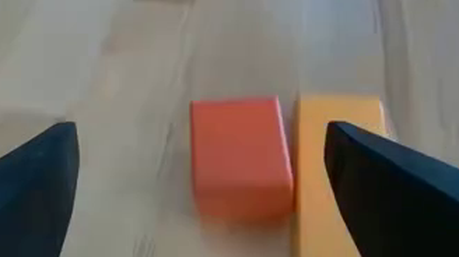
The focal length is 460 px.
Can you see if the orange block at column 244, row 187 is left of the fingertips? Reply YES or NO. NO.
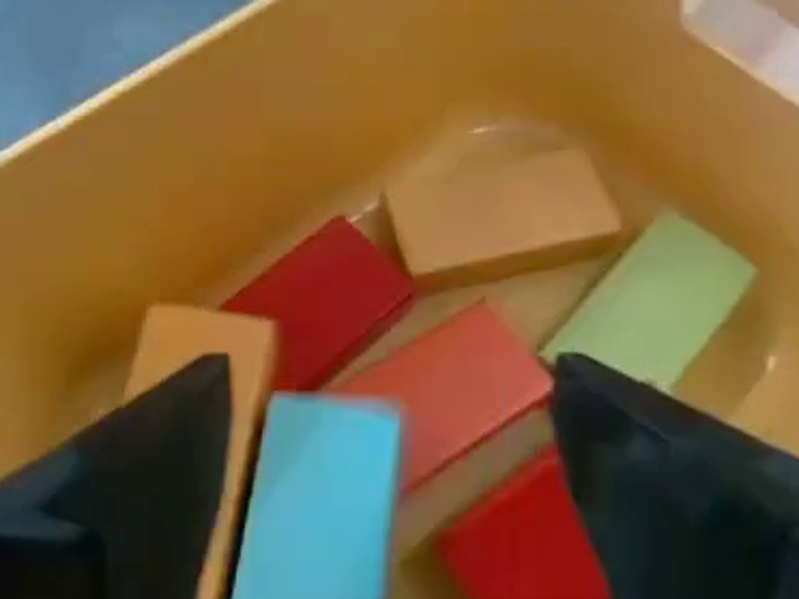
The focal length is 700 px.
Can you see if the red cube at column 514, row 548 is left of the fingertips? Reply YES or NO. NO.
